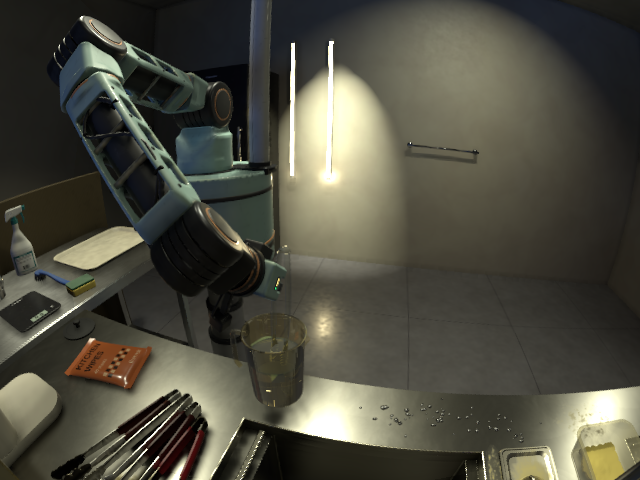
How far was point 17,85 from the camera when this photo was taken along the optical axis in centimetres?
135.1

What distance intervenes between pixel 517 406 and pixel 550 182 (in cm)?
262.5

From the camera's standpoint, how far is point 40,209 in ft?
3.394

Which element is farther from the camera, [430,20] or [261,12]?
[430,20]

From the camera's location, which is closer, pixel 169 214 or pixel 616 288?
pixel 169 214

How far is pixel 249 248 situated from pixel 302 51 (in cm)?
264.1

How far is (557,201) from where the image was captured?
7.663 ft

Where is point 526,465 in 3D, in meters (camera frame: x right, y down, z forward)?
(0.341, 0.372, 0.351)

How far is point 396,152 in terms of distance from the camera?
2578 millimetres

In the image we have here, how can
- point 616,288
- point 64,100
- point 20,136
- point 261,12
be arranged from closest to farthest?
point 64,100, point 261,12, point 20,136, point 616,288

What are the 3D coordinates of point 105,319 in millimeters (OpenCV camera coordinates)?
(-585, 217, 710)

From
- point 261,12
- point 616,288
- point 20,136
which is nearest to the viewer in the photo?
point 261,12

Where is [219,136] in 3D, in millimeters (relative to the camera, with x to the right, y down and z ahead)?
(-247, -254, 725)

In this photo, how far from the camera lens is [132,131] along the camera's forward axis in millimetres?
277

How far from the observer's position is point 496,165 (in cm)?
239.5

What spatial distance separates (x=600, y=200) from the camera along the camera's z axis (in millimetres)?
2195

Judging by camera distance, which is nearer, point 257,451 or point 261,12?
point 257,451

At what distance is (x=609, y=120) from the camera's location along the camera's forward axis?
6.302ft

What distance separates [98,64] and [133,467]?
1.875ft

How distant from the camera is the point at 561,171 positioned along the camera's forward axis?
223.7 cm

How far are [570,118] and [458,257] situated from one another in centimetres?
170.5

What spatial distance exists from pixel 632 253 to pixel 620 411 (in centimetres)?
293.6

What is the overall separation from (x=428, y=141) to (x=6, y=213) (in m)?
2.800
